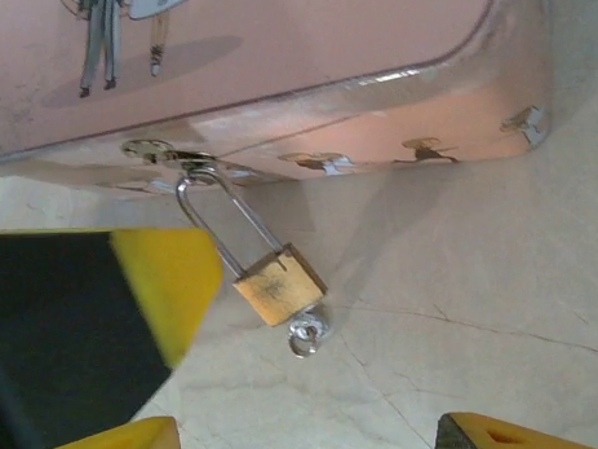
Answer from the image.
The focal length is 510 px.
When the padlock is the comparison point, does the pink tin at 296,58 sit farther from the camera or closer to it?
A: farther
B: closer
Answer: B
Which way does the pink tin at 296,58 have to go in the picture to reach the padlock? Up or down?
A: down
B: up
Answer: A
